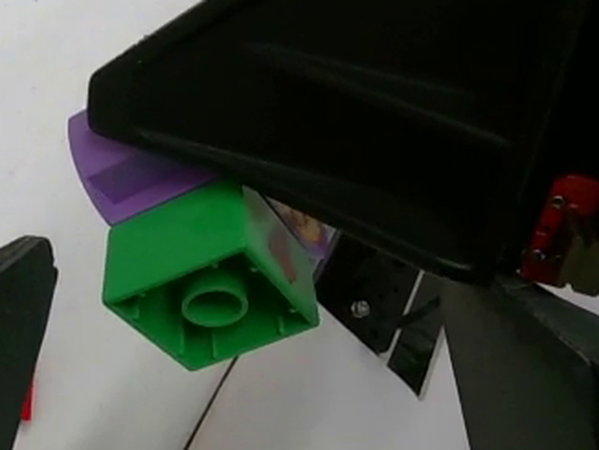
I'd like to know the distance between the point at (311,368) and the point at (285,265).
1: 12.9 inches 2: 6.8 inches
1
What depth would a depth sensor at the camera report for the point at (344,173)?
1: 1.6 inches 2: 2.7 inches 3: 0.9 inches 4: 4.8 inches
4
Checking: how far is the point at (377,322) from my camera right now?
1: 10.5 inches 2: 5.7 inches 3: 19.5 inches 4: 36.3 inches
3
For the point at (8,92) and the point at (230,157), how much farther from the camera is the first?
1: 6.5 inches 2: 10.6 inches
2
